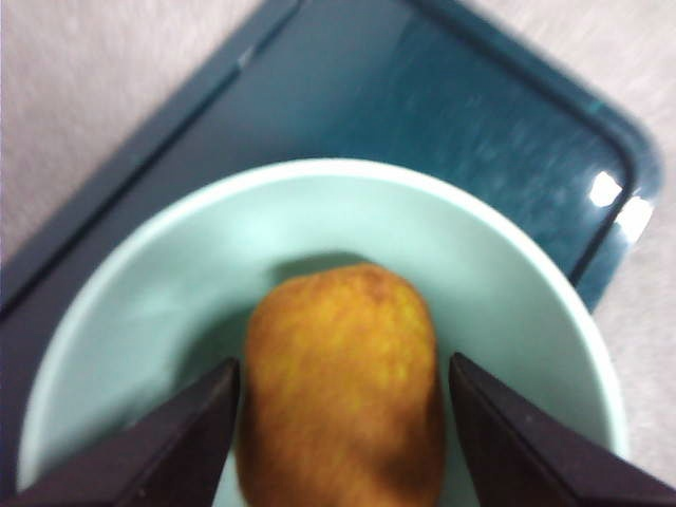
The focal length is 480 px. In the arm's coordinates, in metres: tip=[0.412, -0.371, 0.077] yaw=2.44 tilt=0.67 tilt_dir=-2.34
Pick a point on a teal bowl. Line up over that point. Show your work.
Teal bowl: pixel (165, 306)
Spot straight below the gripper: (349, 369)
Offset right in the picture ≈ -0.048 m
Offset up in the picture ≈ 0.016 m
Picture right, in the arm's axes = (cos(yaw), sin(yaw)) = (cos(2.44), sin(2.44)) = (-0.764, 0.645)
Picture up, in the arm's axes = (-sin(yaw), cos(yaw)) = (-0.645, -0.764)
Move = offset right × picture right + offset up × picture up = -0.048 × (-0.764, 0.645) + 0.016 × (-0.645, -0.764) = (0.026, -0.043) m
Goal = tip + move = (0.412, -0.371) + (0.026, -0.043) = (0.438, -0.414) m
Distance to move = √(0.026² + (-0.043)²) = 0.050 m
Lined up already (within 0.02 m)? 0.050 ≥ 0.02, so no
